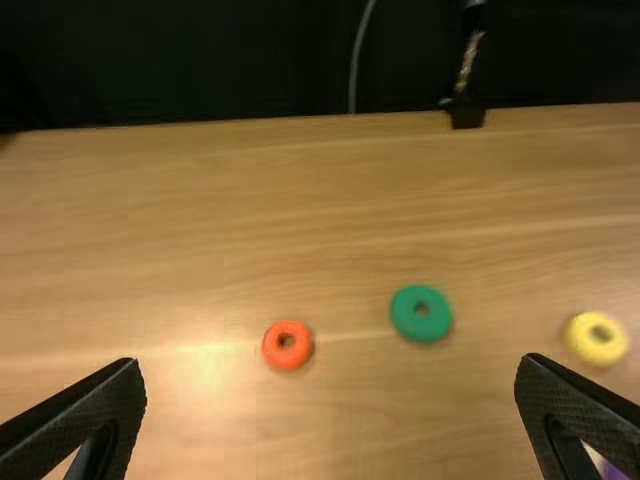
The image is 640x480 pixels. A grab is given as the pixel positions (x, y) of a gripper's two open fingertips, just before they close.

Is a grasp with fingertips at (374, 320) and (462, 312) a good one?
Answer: Yes

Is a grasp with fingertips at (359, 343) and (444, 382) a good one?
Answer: No

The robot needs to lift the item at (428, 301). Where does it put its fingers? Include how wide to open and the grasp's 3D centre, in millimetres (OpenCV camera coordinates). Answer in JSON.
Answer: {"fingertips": [[380, 300], [459, 334]], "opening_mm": 78, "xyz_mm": [89, 74, 367]}

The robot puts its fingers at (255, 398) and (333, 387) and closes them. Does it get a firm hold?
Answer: No

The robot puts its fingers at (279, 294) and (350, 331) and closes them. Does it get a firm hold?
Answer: No

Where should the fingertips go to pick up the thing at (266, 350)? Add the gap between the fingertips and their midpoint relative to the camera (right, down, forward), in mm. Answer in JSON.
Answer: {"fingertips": [[251, 356], [323, 342]], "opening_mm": 65, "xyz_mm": [-32, 99, 347]}

